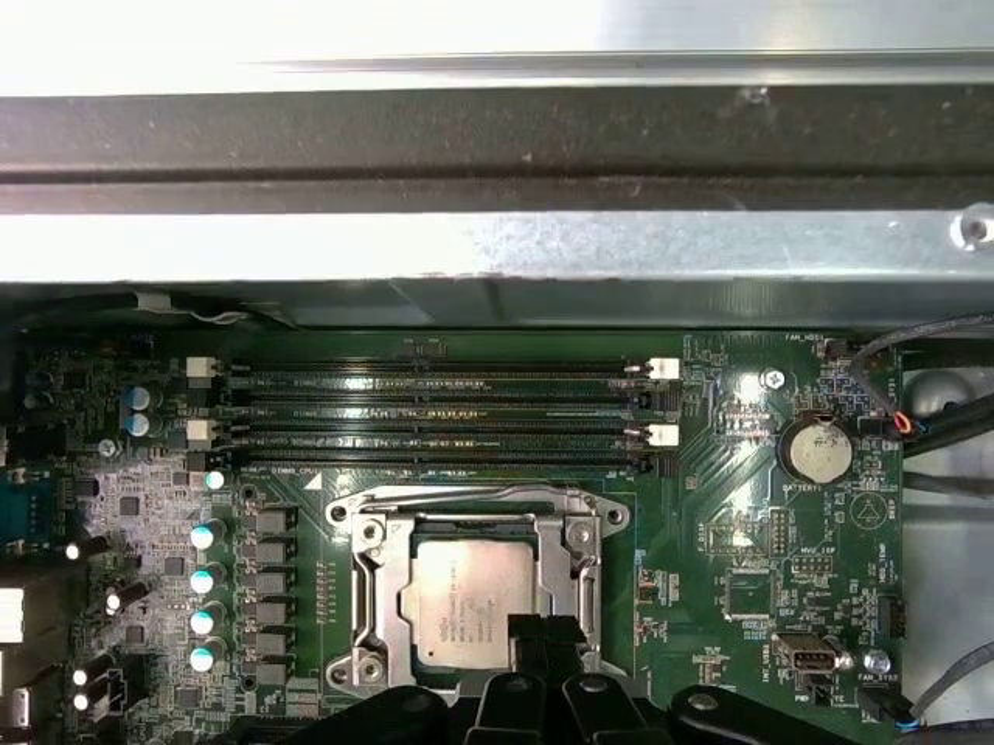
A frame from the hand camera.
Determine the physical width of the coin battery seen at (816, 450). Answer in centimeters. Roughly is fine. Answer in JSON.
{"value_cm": 2}
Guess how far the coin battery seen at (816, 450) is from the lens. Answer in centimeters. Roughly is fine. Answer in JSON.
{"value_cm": 20}
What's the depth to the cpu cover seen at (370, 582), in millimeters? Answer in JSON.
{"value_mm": 206}
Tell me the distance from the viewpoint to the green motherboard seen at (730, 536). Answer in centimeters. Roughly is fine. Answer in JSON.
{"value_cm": 21}
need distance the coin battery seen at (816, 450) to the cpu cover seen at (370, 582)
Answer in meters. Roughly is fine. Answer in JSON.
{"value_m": 0.15}
